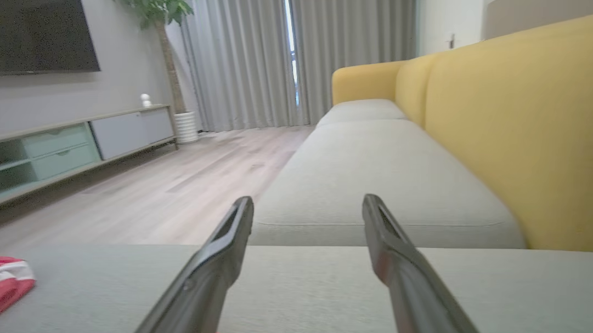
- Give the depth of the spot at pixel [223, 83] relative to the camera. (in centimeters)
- Around 377cm
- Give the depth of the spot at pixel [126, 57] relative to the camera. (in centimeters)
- Around 283cm
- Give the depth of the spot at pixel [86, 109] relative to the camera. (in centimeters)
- Around 240cm
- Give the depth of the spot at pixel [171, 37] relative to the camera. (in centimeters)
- Around 343cm
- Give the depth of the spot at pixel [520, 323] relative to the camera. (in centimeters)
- Around 23cm
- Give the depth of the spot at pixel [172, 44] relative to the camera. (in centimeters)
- Around 341cm
